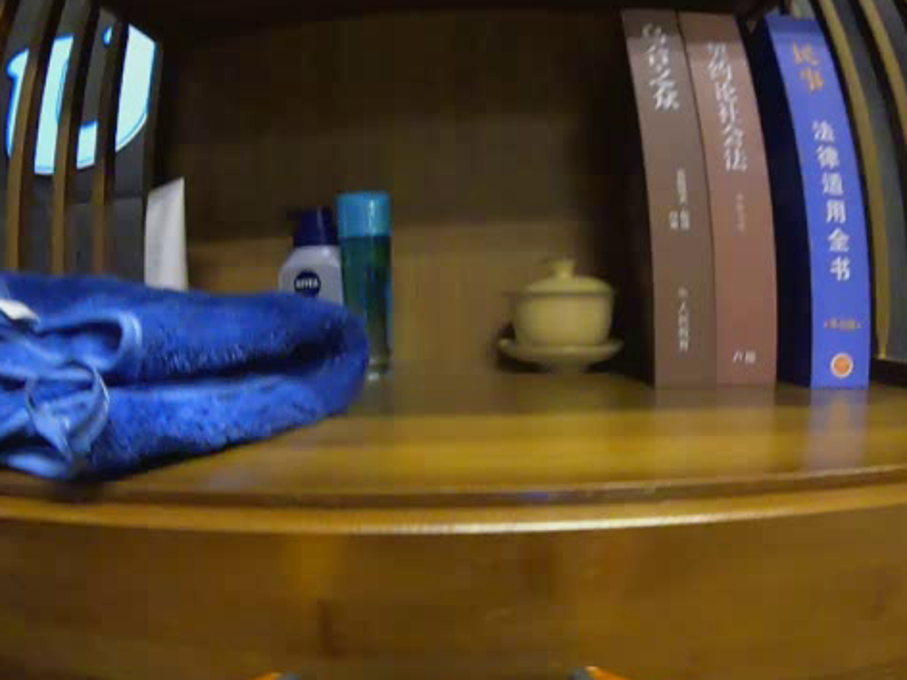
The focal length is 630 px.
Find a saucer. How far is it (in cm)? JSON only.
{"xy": [565, 360], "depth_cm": 39.5}
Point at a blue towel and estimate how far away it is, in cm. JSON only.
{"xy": [156, 398], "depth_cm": 18.6}
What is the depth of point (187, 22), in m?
0.40
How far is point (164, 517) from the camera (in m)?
0.15
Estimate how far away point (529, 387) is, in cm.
34.0
